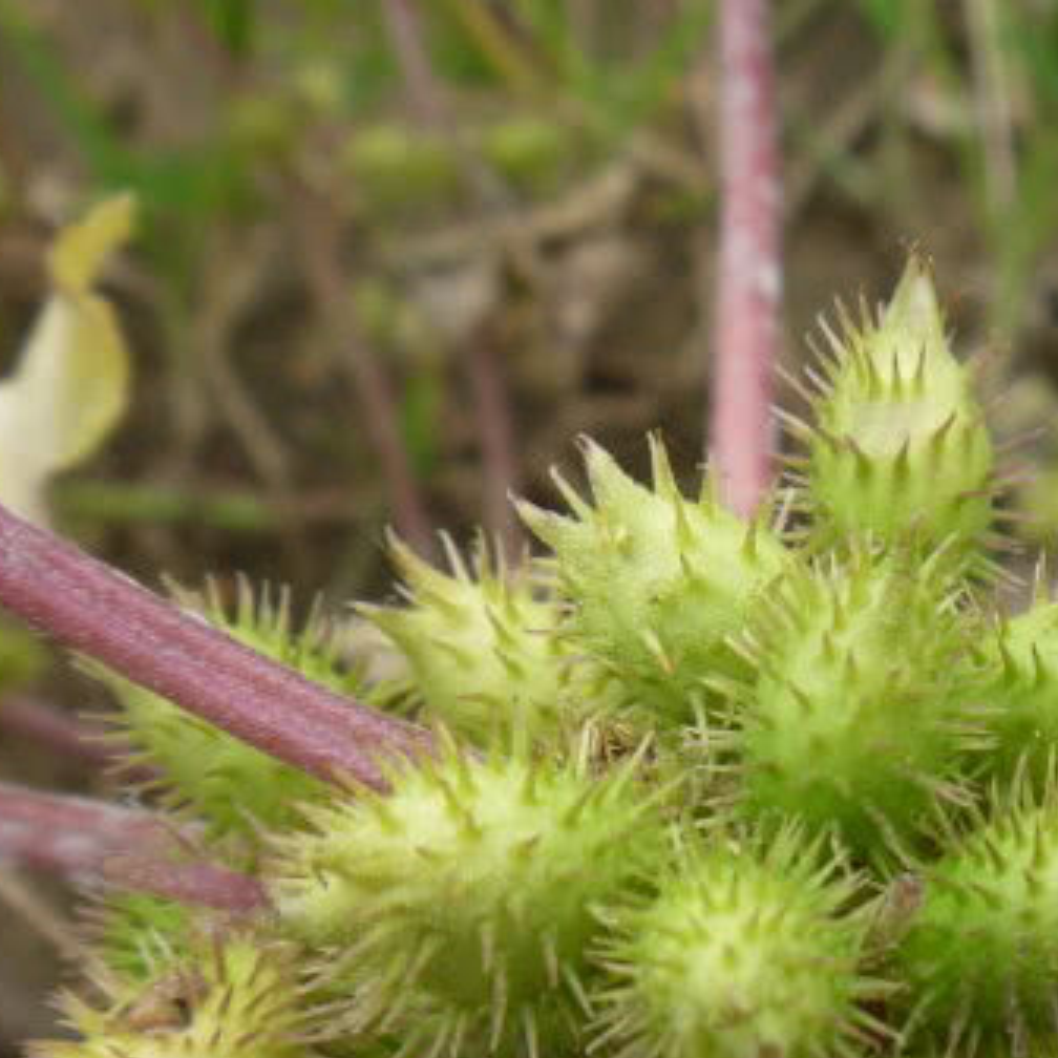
**Measure how far pixel column 17, row 921 and the spiny green bur seen at column 467, row 898 are from each other.
A) 5 inches B) 3 inches C) 10 inches**
A

**Which is nearest the camera out of the spiny green bur seen at column 467, row 898 and pixel column 17, row 921?
A) the spiny green bur seen at column 467, row 898 B) pixel column 17, row 921**
A

**How far apart, point to point, are pixel column 993, row 776 and pixel column 11, row 455?
A) 1 inch B) 2 inches C) 7 inches D) 4 inches**
D

**nearer the camera? pixel column 993, row 776 or pixel column 11, row 455
A) pixel column 993, row 776 B) pixel column 11, row 455**
A

**So how far away from us is pixel column 889, row 517 in this picture?
A) 2 inches B) 3 inches C) 12 inches D) 6 inches**
D

